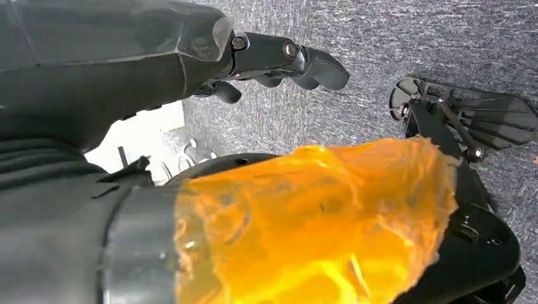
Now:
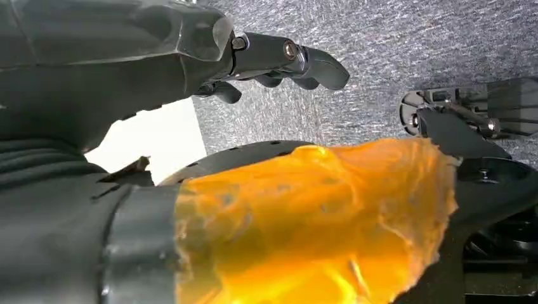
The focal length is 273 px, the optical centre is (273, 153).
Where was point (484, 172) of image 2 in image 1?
[467, 217]
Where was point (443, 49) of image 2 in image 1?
[454, 42]
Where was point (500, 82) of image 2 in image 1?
[494, 94]
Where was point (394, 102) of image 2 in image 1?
[388, 82]
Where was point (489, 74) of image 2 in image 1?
[487, 82]
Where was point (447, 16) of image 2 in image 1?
[472, 7]
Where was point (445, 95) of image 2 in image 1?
[439, 94]
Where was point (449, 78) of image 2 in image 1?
[449, 74]
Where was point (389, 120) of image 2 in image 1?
[378, 98]
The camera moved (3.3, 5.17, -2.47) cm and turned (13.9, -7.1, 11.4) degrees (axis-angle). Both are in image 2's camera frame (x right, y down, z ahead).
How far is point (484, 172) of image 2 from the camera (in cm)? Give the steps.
Same point in image 1: (467, 217)
Lens distortion: small
Without the rotation = (467, 217) rotated by (-13.9, 7.1, -11.4) degrees = (560, 251)
Disparity in y = 251 - 172 = 79 px
Pixels from centre = 251 - 153 = 98 px
Depth = (focal length × move down - pixels from centre × move ahead) / disparity = (273 × 5.17 - 98 × (-2.47)) / 79 = (1411.41 - (-242.06)) / 79 = 1653.47 / 79 = 20.9 cm
